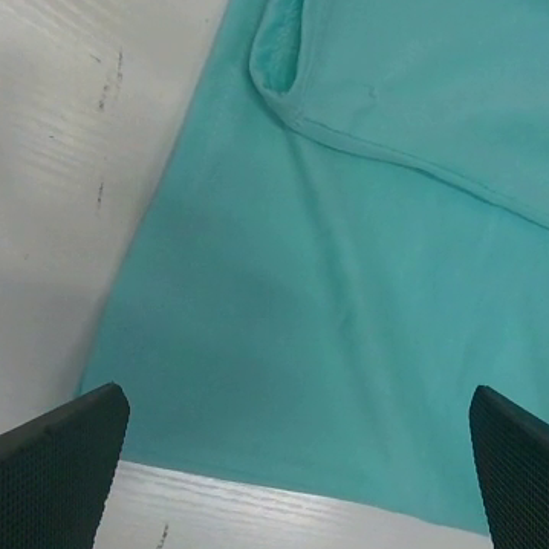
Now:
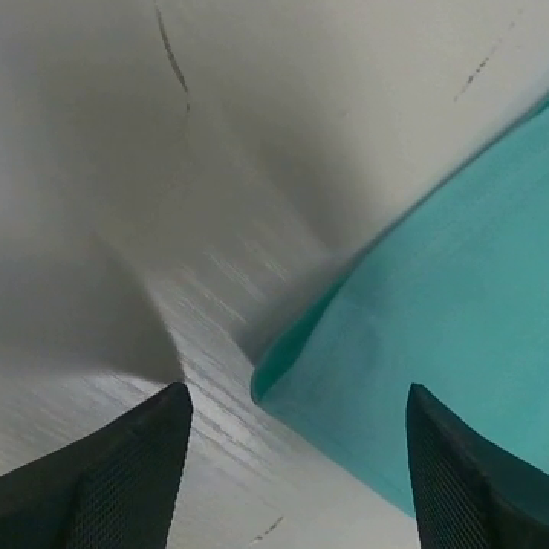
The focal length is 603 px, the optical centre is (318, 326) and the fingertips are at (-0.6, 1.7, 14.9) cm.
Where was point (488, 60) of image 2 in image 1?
[103, 183]
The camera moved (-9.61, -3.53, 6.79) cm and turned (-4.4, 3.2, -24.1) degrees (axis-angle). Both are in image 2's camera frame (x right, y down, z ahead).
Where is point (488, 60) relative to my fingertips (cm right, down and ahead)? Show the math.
Same point in image 1: (103, 183)
Lens distortion: small
Corrected for the turn = (103, 183) rotated by (4.4, -3.2, 24.1) degrees = (150, 44)
Parallax in x = 150 - 488 = -338 px
Pixels from centre = 150 - 318 = -168 px
Depth = (focal length * move right - pixels from centre * move ahead) / parallax = (603 * (-9.61) - (-168) * 6.79) / (-338) = (-5794.83 - (-1140.72)) / (-338) = -4654.11 / (-338) = 13.8 cm
Right of the camera = (x - centre x) * depth / focal length = (488 - 318) * 13.8 / 603 = 3.9 cm
Down from the camera = (y - centre y) * depth / focal length = (60 - 326) * 13.8 / 603 = -6.1 cm
Offset = (right, down, depth) - fingertips = (3.9, -6.1, 13.8) - (-0.6, 1.7, 14.9) = (4.5, -7.8, -1.1) cm
Is that point where the fingertips would close? no
